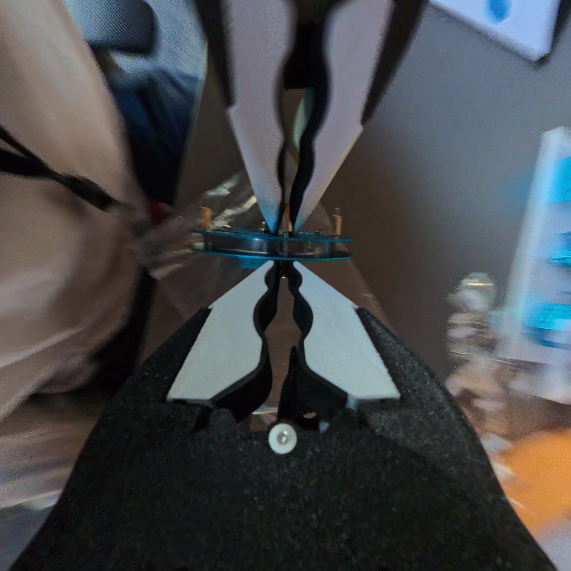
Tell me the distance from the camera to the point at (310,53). The camera is 4.2 inches from the point at (310,53).
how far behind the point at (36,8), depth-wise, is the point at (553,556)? About 5.2 inches.
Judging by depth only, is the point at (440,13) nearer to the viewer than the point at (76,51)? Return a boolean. False
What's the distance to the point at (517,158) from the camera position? The point at (517,158) sits about 12.3 inches away.
